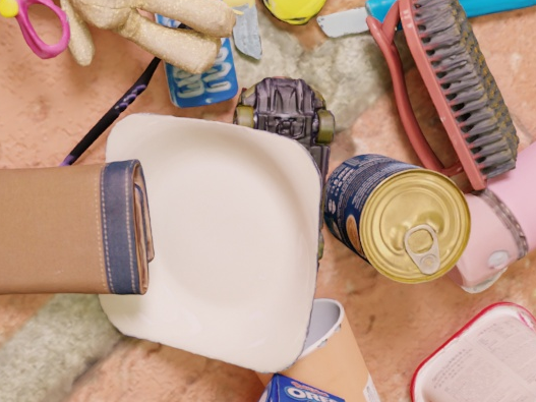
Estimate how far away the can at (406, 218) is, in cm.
65.0
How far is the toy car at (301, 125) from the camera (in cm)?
66.4
